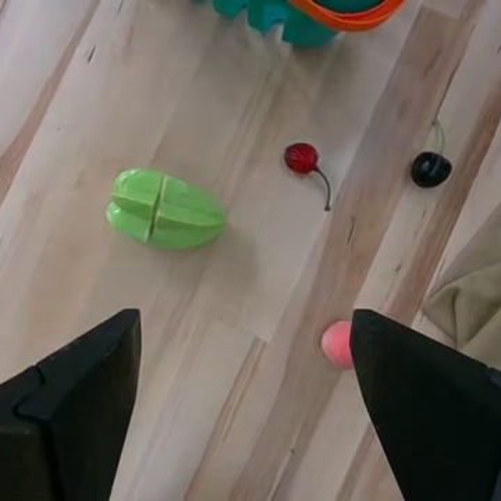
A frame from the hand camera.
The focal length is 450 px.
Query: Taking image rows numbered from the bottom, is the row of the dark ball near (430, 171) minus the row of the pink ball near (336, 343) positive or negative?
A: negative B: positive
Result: B: positive
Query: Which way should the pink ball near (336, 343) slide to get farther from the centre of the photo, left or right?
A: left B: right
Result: B: right
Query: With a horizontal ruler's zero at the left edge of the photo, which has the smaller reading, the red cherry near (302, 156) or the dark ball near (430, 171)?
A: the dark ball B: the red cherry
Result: B: the red cherry
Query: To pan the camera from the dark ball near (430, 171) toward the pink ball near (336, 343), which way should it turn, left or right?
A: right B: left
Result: B: left
